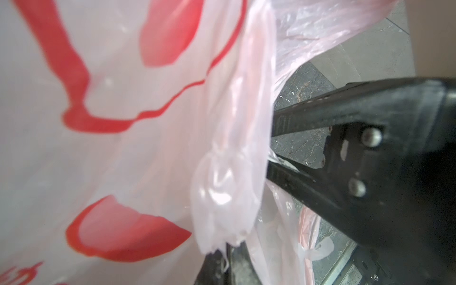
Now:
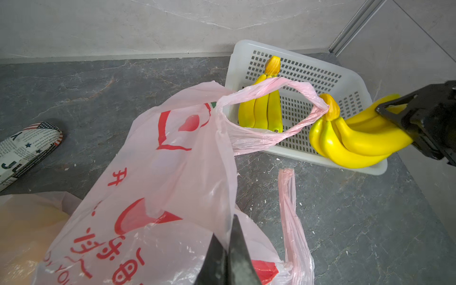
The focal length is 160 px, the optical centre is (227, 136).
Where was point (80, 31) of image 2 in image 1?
out of view
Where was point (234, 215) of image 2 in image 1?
moved
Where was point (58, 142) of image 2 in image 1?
out of view
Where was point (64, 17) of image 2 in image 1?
out of view
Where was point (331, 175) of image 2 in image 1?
[279, 107]
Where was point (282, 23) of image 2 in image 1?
out of view
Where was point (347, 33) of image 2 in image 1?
out of view
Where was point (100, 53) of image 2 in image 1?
out of view
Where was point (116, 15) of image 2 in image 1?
out of view
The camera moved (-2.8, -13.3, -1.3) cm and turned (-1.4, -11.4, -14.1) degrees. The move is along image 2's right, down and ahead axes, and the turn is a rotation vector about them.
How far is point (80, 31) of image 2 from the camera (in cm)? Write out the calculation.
In image 1: out of view, so can't triangulate
Estimated depth ≈ 38.3 cm
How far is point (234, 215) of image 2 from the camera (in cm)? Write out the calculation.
In image 1: it moved, so can't triangulate
Estimated depth ≈ 8.8 cm
